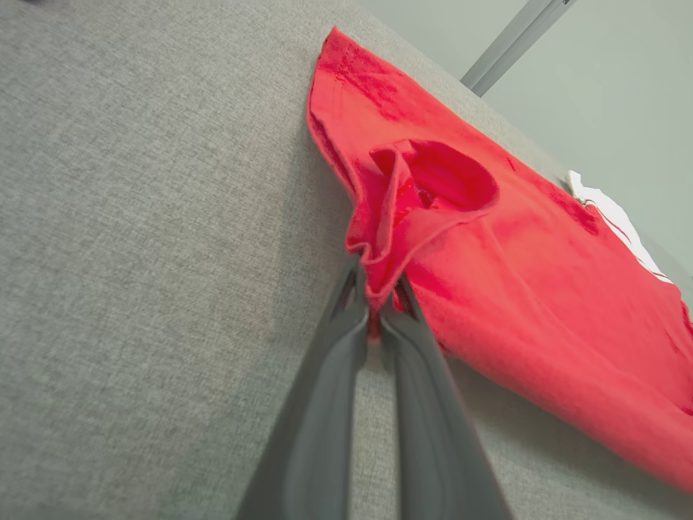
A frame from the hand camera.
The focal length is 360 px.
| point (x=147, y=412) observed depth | 4.0 in. |
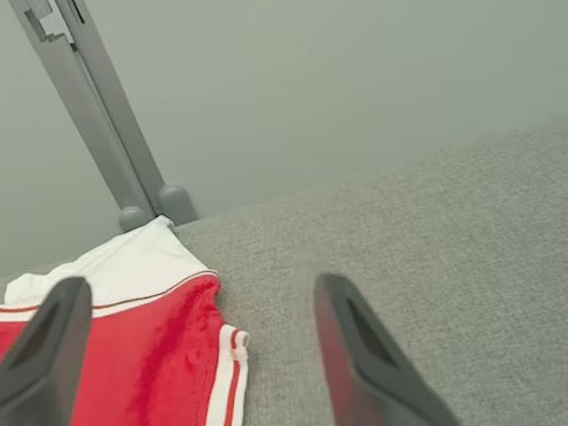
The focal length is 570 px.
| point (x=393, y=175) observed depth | 15.5 in. |
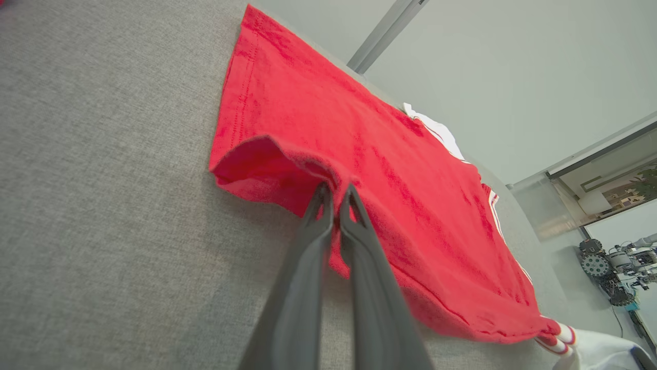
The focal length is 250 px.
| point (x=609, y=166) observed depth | 121.6 in. |
